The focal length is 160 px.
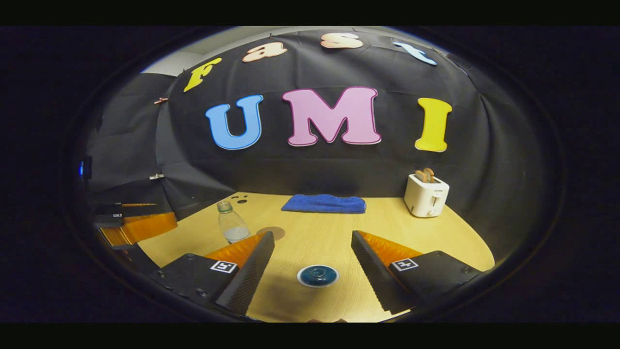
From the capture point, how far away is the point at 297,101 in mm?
591

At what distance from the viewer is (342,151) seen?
2.081 feet

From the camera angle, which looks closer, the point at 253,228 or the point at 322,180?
the point at 253,228

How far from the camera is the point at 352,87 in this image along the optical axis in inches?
20.68

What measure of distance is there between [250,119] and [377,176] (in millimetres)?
658

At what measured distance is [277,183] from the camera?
2.519ft

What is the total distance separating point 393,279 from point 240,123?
80.4cm

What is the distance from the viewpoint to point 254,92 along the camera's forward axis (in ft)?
1.981

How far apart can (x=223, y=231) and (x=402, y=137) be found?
71.4 cm

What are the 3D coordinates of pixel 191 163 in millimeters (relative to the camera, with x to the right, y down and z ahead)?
(-795, -117, 804)

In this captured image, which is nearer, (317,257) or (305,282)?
(305,282)

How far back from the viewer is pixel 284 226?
557mm

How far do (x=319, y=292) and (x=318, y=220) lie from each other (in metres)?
0.343

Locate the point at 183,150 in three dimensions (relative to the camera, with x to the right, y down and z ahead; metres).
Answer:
(-0.873, -0.214, 0.778)

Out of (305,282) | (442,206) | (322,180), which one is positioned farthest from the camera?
(322,180)

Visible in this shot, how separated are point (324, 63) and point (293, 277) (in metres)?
0.888

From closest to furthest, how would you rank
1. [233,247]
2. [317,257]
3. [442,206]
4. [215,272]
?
[215,272]
[233,247]
[317,257]
[442,206]

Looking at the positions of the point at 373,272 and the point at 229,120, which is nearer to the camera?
the point at 373,272

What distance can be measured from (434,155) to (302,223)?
676 millimetres

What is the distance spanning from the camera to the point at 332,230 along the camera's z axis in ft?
1.681

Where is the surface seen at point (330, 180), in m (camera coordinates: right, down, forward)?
(0.091, 0.008, 0.703)

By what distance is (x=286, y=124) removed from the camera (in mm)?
637

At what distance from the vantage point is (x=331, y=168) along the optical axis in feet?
2.222
